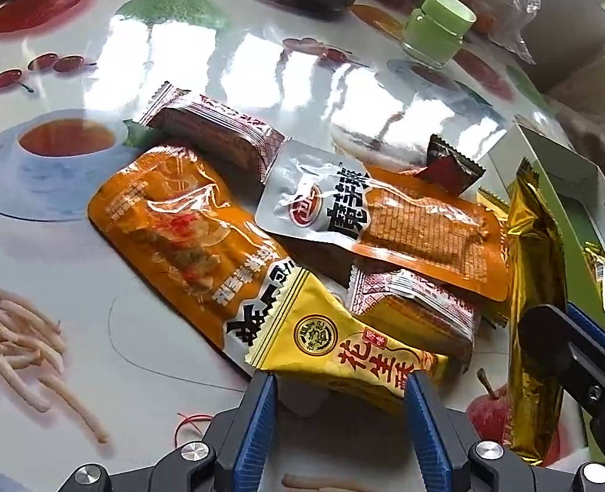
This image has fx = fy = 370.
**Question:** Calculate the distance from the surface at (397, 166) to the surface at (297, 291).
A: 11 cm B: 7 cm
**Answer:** A

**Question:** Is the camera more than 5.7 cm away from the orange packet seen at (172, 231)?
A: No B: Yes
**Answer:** B

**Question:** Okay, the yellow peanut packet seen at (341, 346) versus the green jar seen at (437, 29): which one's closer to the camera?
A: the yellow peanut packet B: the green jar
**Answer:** A

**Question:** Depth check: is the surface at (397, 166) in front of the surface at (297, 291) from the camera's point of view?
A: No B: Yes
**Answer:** A

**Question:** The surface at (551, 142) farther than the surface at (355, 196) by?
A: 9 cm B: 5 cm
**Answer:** A

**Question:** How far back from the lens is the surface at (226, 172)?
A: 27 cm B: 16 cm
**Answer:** B

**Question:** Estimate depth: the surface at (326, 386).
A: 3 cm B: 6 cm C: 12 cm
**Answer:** C

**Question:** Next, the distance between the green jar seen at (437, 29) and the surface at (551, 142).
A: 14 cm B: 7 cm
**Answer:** A

